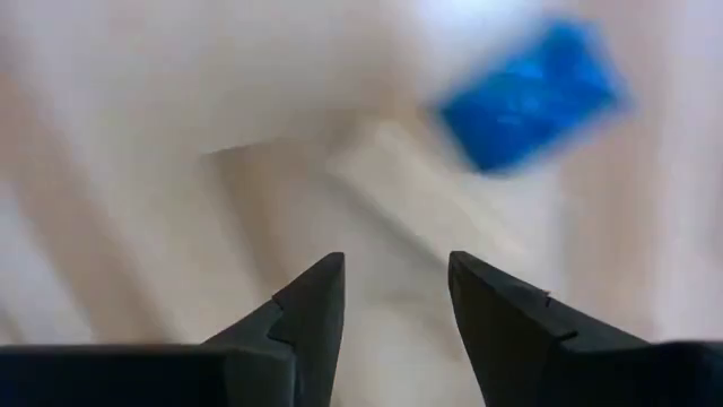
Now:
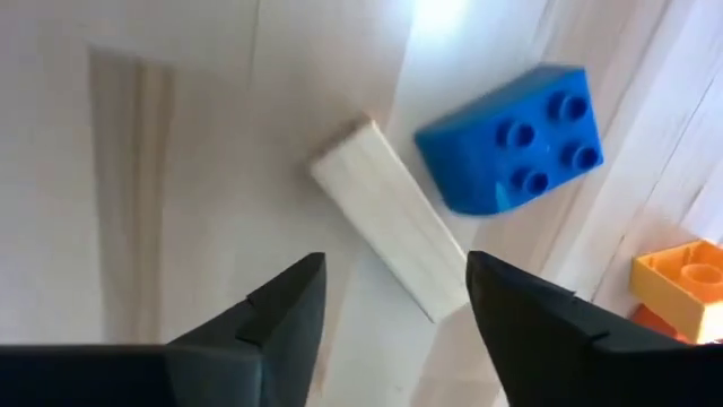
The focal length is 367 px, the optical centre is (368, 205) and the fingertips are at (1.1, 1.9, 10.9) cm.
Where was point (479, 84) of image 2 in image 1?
[490, 54]
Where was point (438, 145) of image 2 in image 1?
[460, 116]
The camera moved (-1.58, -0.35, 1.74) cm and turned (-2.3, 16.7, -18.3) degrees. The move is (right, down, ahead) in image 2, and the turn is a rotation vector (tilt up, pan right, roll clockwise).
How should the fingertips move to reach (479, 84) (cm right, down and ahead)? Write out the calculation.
Match in image 1: (490, 54)
Lens distortion: small
Without the rotation = (490, 54) rotated by (2.3, -16.7, 18.3) degrees = (422, 75)
Parallax in x = 422 - 479 = -57 px
Pixels from centre = 422 - 368 = 54 px
Depth = (focal length * move right - pixels from centre * move ahead) / parallax = (367 * (-1.58) - 54 * 1.74) / (-57) = (-579.86 - 93.96) / (-57) = -673.82 / (-57) = 11.8 cm
Right of the camera = (x - centre x) * depth / focal length = (479 - 368) * 11.8 / 367 = 3.6 cm
Down from the camera = (y - centre y) * depth / focal length = (84 - 205) * 11.8 / 367 = -3.9 cm
From the fingertips = (right, down, depth) - fingertips = (3.6, -3.9, 11.8) - (1.1, 1.9, 10.9) = (2.5, -5.8, 0.9) cm
Between the fingers? no
